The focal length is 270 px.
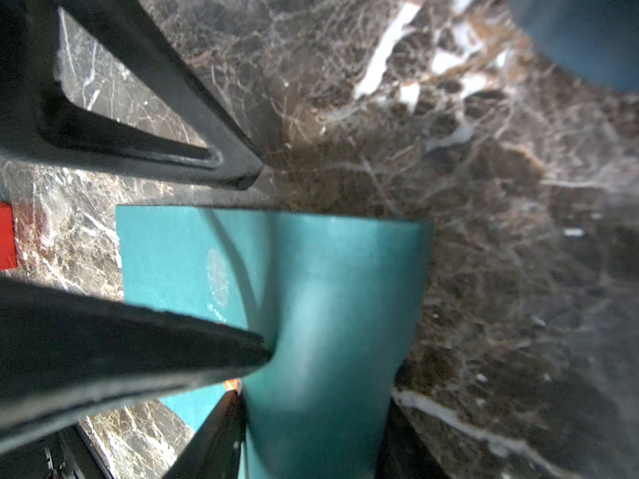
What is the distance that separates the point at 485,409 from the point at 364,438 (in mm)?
38

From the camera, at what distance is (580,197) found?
2.72 inches

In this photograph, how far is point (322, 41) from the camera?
0.300ft

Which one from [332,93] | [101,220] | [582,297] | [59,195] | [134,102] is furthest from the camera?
[59,195]

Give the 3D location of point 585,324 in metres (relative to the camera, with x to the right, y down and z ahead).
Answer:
(0.066, 0.020, 0.071)

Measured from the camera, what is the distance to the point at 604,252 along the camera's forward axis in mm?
68

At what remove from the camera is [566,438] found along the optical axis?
7.5cm

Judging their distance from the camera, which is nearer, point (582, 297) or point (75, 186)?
point (582, 297)

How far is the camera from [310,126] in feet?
0.317

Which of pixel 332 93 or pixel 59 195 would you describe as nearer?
pixel 332 93

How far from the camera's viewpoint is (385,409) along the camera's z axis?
0.244ft

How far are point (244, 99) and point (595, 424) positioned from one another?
0.143 metres

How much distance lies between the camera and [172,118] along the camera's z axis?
4.98 inches

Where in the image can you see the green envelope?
[338,290]

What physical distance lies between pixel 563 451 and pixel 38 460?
373mm

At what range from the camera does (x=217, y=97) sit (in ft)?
0.372

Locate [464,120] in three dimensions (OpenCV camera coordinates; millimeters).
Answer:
(39, -30, 77)

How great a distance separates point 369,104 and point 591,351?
0.086 m
